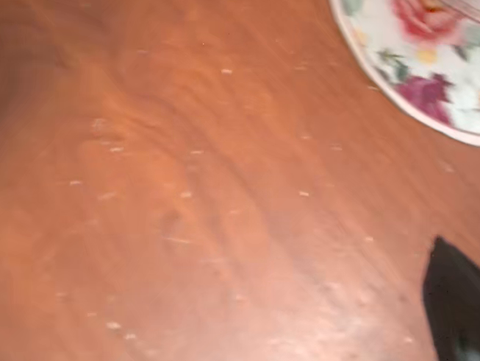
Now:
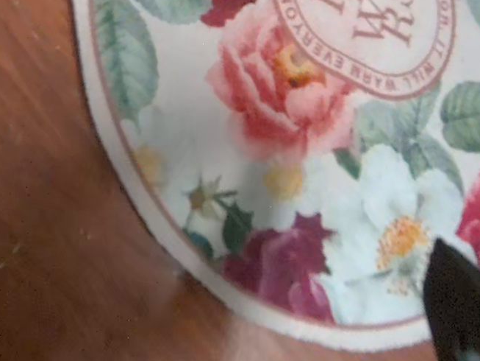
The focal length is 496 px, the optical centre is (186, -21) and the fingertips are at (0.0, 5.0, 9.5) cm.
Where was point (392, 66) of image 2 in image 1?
out of view
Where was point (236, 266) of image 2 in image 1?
[402, 88]
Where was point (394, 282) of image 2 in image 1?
out of view
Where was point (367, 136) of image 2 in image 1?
[471, 42]
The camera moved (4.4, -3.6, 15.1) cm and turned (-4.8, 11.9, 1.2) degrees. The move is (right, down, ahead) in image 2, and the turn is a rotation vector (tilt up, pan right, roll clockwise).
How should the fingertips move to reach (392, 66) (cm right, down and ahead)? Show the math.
Match in image 1: out of view, so can't triangulate
Depth by eye: about 15.1 cm
Right of the camera: about 6.3 cm
Down from the camera: about 2.5 cm
From the fingertips = (right, down, depth) - fingertips = (6.3, 2.5, 15.1) - (0.0, 5.0, 9.5) = (6.3, -2.5, 5.6) cm
Between the fingers? no
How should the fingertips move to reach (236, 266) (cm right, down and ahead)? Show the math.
Match in image 1: (402, 88)
Lens distortion: small
With the camera's turn undone = (402, 88) rotated by (4.8, -11.9, -1.2) degrees = (288, 36)
Parallax in y = 36 - 266 = -230 px
Pixels from centre = 36 - (-21) = 57 px
Depth = (focal length * move down - pixels from centre * move ahead) / parallax = (496 * (-3.6) - 57 * 15.1) / (-230) = (-1785.6 - 860.7) / (-230) = -2646.3 / (-230) = 11.5 cm
Right of the camera: about 1.2 cm
Down from the camera: about 6.2 cm
From the fingertips = (right, down, depth) - fingertips = (1.2, 6.2, 11.5) - (0.0, 5.0, 9.5) = (1.2, 1.2, 2.0) cm
Between the fingers? no
